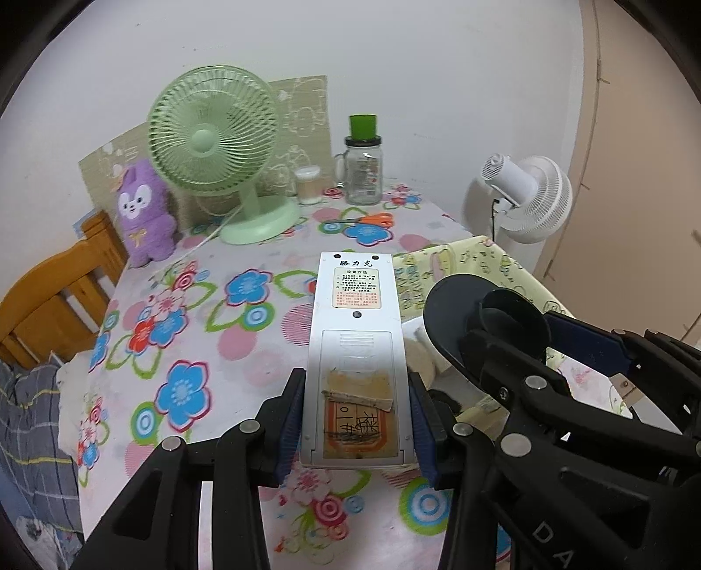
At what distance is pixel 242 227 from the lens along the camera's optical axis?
45.8 cm

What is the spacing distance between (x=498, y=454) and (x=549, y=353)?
0.17 m

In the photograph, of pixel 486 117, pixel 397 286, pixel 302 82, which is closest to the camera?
pixel 397 286

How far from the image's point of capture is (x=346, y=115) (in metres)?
0.50

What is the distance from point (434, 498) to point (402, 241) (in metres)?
0.37

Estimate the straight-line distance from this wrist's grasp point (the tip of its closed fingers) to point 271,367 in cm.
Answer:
17.8

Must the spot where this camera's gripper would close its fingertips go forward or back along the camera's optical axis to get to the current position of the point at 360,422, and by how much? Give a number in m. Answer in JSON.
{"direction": "back", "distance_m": 0.034}

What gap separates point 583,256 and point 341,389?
1.30 metres

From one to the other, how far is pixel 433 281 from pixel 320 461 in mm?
222

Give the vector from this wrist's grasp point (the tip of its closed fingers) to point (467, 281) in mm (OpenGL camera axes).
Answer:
(60, 48, -2)

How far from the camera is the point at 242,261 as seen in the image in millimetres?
418

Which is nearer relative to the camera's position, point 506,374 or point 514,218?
point 506,374

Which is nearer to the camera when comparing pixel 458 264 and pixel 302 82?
pixel 458 264

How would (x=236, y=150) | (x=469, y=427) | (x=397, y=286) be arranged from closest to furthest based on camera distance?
(x=469, y=427) → (x=397, y=286) → (x=236, y=150)

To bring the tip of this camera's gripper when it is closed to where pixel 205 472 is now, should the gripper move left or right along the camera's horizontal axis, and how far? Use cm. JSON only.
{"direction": "left", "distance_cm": 4.5}

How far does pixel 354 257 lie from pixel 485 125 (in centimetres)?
78.8

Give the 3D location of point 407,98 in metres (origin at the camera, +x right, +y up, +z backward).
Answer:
(0.132, 0.505, -0.503)

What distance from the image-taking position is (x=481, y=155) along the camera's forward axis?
0.68 m

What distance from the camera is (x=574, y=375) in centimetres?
24.0

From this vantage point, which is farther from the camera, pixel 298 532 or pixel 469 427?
pixel 298 532

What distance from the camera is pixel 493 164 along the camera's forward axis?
57.9cm

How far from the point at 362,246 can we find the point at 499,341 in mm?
353

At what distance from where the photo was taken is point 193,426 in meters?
0.23

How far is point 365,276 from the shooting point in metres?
0.15

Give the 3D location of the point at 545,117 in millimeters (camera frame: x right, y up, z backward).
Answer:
(700, 691, -606)

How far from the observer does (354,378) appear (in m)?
0.11

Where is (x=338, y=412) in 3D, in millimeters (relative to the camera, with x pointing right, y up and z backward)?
(-6, -41, -99)
